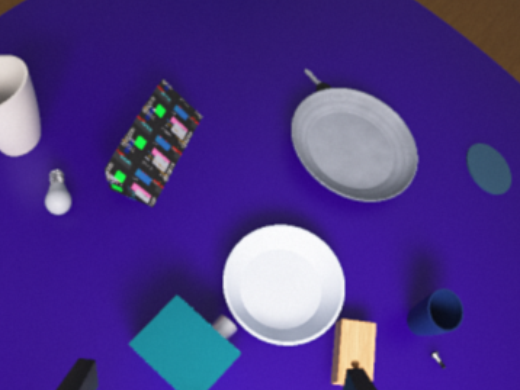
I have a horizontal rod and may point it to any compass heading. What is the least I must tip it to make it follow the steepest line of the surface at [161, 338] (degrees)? 0 deg
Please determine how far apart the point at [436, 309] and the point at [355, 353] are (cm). 12.0 cm
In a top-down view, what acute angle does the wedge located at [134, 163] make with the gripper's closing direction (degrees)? 70 deg
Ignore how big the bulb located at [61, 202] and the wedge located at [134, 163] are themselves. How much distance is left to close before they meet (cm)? 4.5 cm
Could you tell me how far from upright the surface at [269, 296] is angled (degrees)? 90 deg
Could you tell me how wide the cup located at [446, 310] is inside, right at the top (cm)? 4.3 cm
